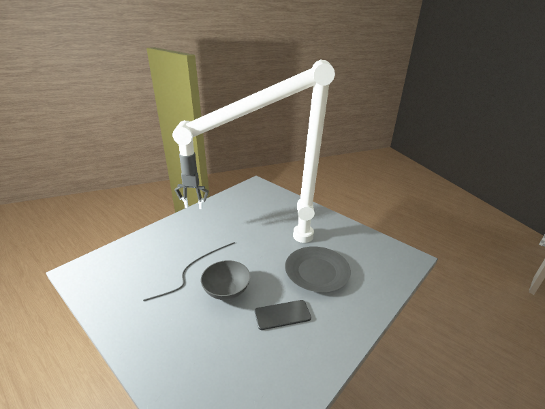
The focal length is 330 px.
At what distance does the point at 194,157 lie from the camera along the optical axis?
1.076 meters

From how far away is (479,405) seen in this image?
4.961 feet

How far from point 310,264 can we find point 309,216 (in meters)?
0.171

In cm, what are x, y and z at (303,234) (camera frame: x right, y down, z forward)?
(11.5, 11.3, 121.1)

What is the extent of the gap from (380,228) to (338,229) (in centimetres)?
150.9

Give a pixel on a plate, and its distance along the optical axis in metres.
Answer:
(317, 269), 1.101 metres

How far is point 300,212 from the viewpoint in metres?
1.157

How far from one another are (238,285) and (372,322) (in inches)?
16.39

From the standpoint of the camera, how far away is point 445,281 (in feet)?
7.160

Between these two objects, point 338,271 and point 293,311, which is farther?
point 338,271

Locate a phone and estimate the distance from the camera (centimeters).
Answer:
[282, 314], 93.7 centimeters

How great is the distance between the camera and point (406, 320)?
190.9 cm

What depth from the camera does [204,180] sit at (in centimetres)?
221.9

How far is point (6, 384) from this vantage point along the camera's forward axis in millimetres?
1566

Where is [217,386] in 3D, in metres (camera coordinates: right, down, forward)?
(-0.129, 0.429, 0.770)

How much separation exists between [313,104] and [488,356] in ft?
5.501

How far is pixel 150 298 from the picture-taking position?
985mm

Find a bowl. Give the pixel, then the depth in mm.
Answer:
(225, 279), 1053 mm

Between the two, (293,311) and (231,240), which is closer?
(293,311)
